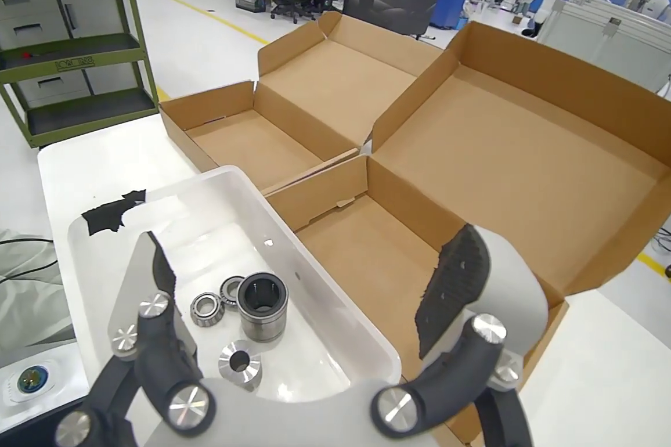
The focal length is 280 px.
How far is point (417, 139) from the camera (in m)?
0.414
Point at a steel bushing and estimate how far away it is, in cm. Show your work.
Location: (262, 294)
Edge pixels: (262, 272), (262, 341)
Apparent size = 341 − 272 = 69 px
Real size ≈ 7.5 cm
Distance = focal length × real size ÷ apparent size = 280 × 7.5 ÷ 69 = 30.4 cm
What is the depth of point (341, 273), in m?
0.373
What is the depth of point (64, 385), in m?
0.456
